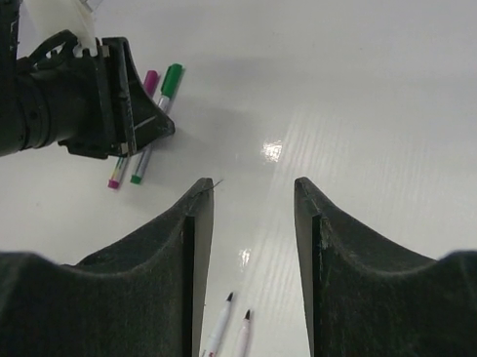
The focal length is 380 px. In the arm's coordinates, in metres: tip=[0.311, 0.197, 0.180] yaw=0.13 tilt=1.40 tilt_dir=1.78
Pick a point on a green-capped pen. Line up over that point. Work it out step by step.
Green-capped pen: at (175, 71)
Where the gripper would land: (350, 261)
Error right in the picture ≈ -0.164 m
Error up in the picture ≈ 0.217 m
Picture right, in the arm's axes = (cos(yaw), sin(yaw)) = (cos(0.13), sin(0.13)) = (0.992, 0.130)
Picture up, in the arm's axes = (-sin(yaw), cos(yaw)) = (-0.130, 0.992)
Move = error right × picture right + error up × picture up = -0.164 × (0.992, 0.130) + 0.217 × (-0.130, 0.992) = (-0.191, 0.194) m
New position = tip + move = (0.311, 0.197) + (-0.191, 0.194) = (0.120, 0.391) m
Length of the move = √((-0.191)² + 0.194²) = 0.272 m
Lined up before moving (within 0.02 m)? 0.272 ≥ 0.02, so no
